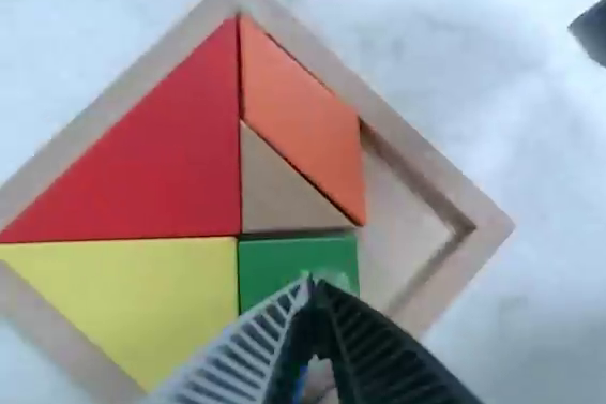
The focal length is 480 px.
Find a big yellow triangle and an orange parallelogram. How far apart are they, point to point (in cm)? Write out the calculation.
Big yellow triangle: at (140, 294), depth ≈ 13.8 cm
Orange parallelogram: at (305, 121), depth ≈ 14.6 cm
Offset in the image plane ≈ 6.8 cm
Depth offset = 14.6 - 13.8 = 0.8 cm
Distance = √(offset in the image plane² + depth offset²) = √(6.8² + 0.8²) = 6.8 cm
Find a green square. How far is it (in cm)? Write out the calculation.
Location: (290, 260)
Edge pixels: (238, 275), (358, 269)
Size in pixels = √((358 - 238)² + (275 - 269)²) = 120 px
Actual size ≈ 3.5 cm
Distance = focal length · actual size / size in pixels = 480 · 3.5 / 120 = 14.0 cm
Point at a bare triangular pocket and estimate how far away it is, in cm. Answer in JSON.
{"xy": [400, 224], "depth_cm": 15.4}
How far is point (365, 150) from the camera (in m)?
0.155
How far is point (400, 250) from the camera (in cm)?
15.3
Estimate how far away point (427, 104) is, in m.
0.160
